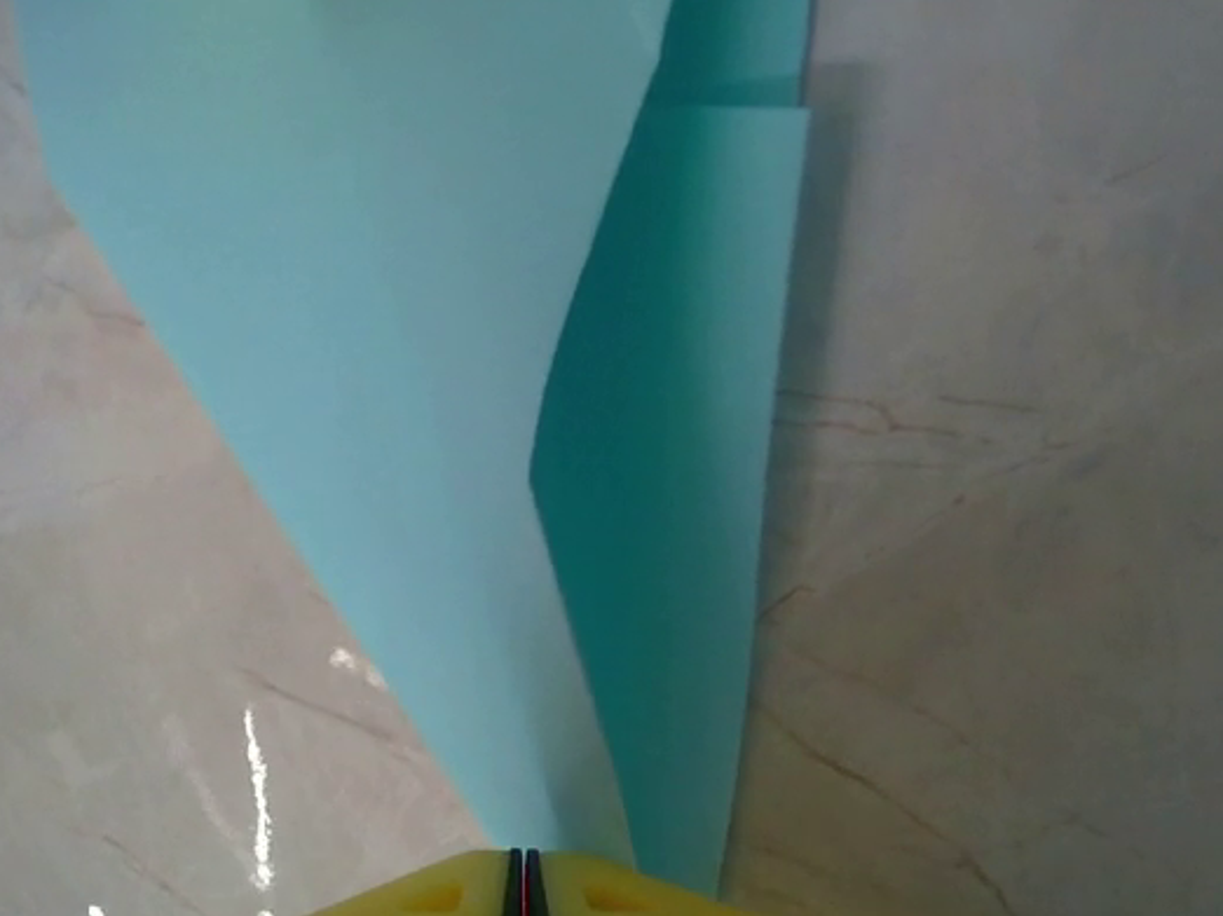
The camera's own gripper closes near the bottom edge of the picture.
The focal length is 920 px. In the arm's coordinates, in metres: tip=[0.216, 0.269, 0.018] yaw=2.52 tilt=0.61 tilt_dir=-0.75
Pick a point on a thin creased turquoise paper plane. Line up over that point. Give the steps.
Thin creased turquoise paper plane: at (345, 183)
Where the gripper would land: (564, 852)
Offset right in the picture: about -0.025 m
Offset up in the picture: about 0.067 m
Picture right, in the arm's axes = (cos(yaw), sin(yaw)) = (cos(2.52), sin(2.52)) = (-0.813, 0.582)
Picture up, in the arm's axes = (-sin(yaw), cos(yaw)) = (-0.582, -0.813)
Move = offset right * picture right + offset up * picture up = -0.025 * (-0.813, 0.582) + 0.067 * (-0.582, -0.813) = (-0.019, -0.069) m
Target = tip + move = (0.216, 0.269) + (-0.019, -0.069) = (0.197, 0.200) m
Length of the move = sqrt((-0.019)^2 + (-0.069)^2) = 0.072 m
Lined up before moving (within 0.02 m)? 0.072 >= 0.02, so no
